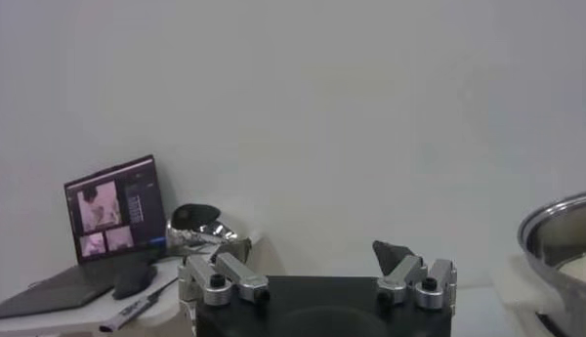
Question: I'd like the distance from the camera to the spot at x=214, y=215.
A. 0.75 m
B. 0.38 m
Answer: A

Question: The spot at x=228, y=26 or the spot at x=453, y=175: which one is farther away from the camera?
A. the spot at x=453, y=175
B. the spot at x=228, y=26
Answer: B

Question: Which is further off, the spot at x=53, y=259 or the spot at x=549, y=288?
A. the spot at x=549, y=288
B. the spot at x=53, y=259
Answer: B

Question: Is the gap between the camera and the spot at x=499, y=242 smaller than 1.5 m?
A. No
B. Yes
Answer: B

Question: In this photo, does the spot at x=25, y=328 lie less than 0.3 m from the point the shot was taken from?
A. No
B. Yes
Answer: A

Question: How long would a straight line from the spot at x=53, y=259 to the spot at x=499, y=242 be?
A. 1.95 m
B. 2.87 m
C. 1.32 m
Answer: C

